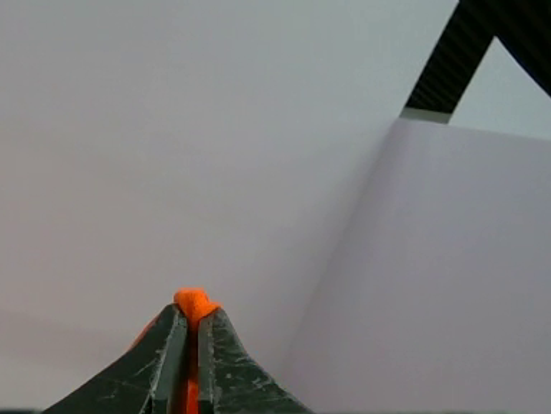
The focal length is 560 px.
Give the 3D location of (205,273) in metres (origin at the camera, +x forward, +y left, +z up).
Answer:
(1.088, 0.137, -0.131)

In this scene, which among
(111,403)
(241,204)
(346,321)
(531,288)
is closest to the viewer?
(111,403)

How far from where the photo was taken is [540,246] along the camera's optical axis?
988 mm

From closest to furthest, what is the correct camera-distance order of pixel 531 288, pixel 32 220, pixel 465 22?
pixel 32 220
pixel 531 288
pixel 465 22

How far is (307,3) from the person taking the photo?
107.3cm

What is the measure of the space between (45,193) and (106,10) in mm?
295

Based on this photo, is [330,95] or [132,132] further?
[330,95]

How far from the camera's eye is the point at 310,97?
3.720 feet

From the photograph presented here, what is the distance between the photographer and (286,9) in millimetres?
1048

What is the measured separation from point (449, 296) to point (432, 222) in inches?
6.27

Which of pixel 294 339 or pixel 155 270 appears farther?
pixel 294 339

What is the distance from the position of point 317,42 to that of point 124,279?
0.576 meters

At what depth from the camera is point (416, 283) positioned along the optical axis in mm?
1116

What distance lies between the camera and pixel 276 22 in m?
1.042

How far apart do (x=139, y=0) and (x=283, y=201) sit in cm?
47.3

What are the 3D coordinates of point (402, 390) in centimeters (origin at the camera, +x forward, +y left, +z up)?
(105.6, -23.7, -34.4)

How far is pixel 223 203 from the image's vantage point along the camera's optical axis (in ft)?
3.520

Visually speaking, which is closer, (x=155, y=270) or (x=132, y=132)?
(x=132, y=132)

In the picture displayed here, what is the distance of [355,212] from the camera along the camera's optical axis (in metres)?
1.291

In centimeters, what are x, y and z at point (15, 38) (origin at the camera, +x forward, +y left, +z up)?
(78.4, 37.1, 24.1)

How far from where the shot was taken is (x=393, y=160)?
126.6 centimetres

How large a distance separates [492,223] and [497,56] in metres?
0.569

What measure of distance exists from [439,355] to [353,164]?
44.1 centimetres
